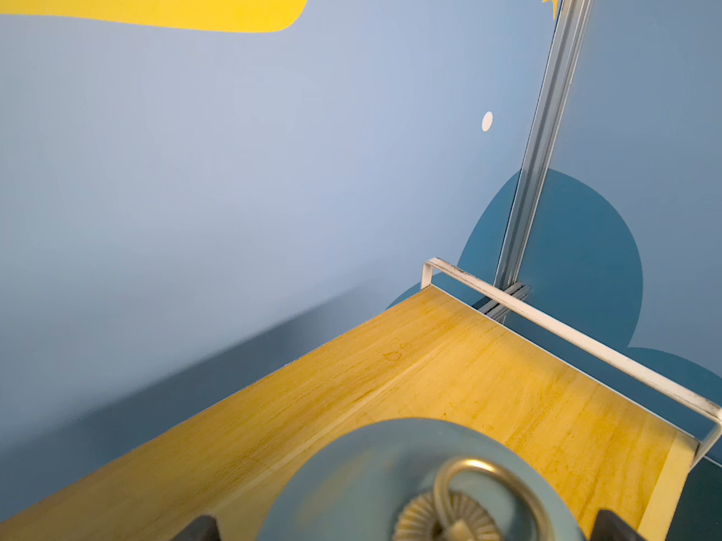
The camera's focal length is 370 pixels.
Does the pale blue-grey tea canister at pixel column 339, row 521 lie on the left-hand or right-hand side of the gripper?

left

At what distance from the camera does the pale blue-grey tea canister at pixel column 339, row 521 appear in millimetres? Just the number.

80

